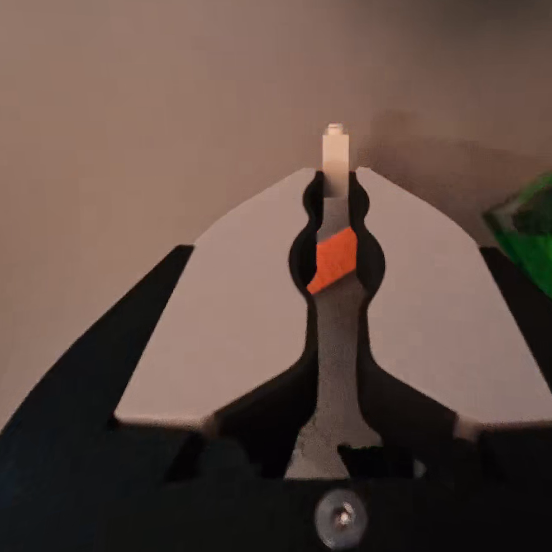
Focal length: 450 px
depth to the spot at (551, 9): 153mm
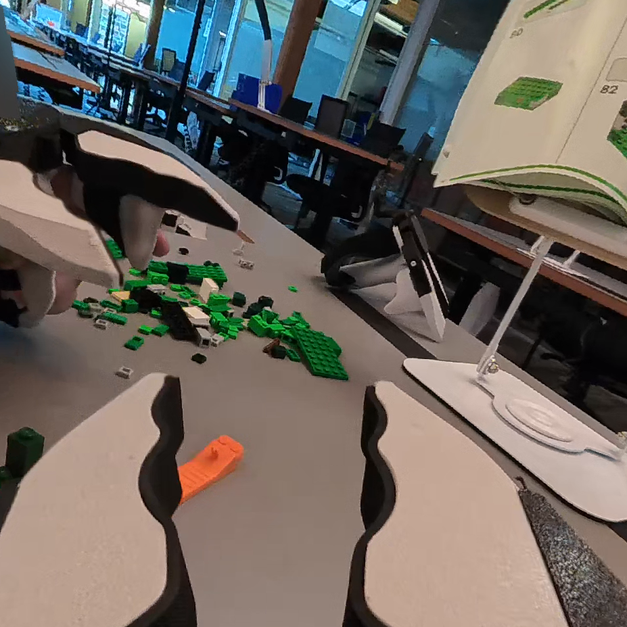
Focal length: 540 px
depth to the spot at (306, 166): 5357mm
